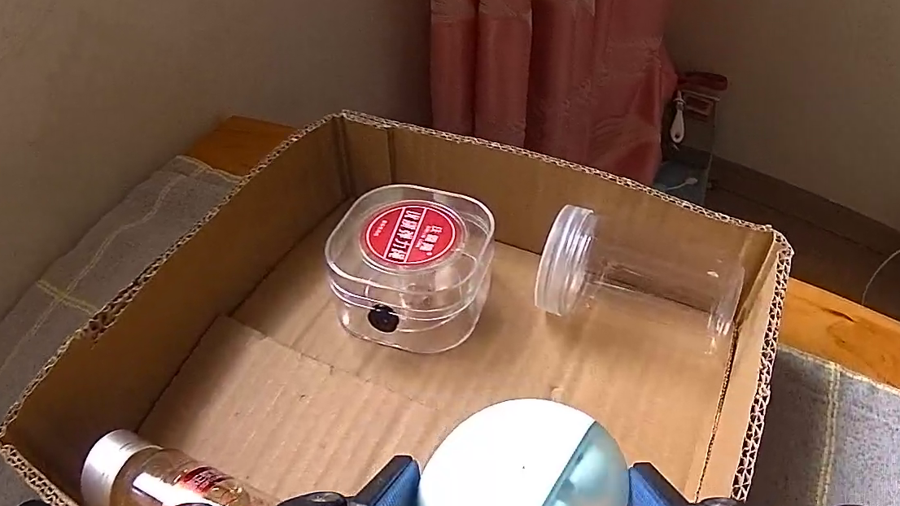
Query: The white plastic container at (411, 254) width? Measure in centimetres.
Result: About 7.8 centimeters.
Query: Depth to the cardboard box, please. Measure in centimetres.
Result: About 26.6 centimeters.
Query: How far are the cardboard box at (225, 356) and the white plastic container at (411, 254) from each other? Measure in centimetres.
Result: About 10.3 centimeters.
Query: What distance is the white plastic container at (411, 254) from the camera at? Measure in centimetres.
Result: About 26.7 centimeters.
